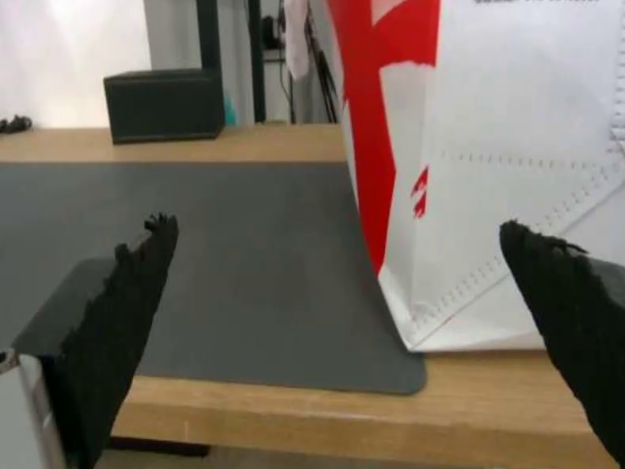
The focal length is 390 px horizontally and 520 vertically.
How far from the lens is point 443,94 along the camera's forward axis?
0.23m

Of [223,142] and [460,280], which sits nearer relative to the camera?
[460,280]

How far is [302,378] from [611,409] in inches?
8.34

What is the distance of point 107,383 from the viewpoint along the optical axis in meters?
0.09

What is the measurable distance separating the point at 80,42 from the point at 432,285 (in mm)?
941

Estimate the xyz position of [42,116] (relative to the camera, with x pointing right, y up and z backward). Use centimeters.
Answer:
(-66.9, 21.8, -92.5)

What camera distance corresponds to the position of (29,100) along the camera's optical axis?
916 mm

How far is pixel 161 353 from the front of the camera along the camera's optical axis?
0.981 ft

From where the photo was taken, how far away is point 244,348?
0.30 metres

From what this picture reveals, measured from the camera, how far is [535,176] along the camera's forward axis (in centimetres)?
23.9

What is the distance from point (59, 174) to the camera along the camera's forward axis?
24.31 inches

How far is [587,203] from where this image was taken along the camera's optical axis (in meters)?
0.24

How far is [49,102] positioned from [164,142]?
1.298ft

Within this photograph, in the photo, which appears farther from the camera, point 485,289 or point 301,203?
point 301,203

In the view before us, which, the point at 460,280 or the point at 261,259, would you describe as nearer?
the point at 460,280

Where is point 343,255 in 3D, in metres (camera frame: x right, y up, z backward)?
(0.033, -0.017, -0.415)

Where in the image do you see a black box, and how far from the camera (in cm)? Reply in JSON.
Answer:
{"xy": [165, 104], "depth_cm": 73.8}

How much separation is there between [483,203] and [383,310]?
12.3 cm
